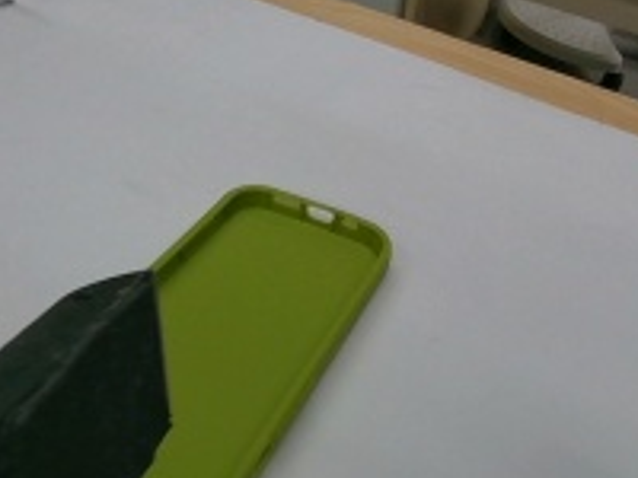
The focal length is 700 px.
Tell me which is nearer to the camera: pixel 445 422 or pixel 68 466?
pixel 68 466

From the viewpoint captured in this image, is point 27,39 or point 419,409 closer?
point 419,409

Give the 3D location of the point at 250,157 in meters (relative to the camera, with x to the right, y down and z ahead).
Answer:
(-0.033, -0.040, 0.347)

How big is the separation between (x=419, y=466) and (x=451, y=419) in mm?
23

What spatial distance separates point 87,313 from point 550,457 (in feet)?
0.604

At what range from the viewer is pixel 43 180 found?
1.048 ft

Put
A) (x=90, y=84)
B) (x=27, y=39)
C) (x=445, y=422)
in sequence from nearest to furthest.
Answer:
(x=445, y=422) → (x=90, y=84) → (x=27, y=39)

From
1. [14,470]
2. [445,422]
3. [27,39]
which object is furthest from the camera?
[27,39]

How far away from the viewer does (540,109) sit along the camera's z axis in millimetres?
413

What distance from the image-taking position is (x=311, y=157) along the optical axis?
35.2 centimetres

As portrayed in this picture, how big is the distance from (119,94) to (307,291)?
178 millimetres

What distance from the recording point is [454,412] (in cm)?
23.5

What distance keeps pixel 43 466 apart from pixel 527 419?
0.197 meters

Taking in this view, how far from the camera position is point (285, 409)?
220mm

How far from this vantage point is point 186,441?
21.9 centimetres

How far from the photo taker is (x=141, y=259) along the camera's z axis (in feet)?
0.932

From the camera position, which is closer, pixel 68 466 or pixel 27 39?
pixel 68 466

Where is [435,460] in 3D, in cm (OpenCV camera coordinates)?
(3.8, 7.2, 21.9)

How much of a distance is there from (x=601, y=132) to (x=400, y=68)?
0.427 ft

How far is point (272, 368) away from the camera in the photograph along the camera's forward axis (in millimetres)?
243

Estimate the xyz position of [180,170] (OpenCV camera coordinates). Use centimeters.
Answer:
(-6.4, -3.2, 33.4)

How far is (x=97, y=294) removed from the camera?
3.53 inches

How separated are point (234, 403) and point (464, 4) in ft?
5.853
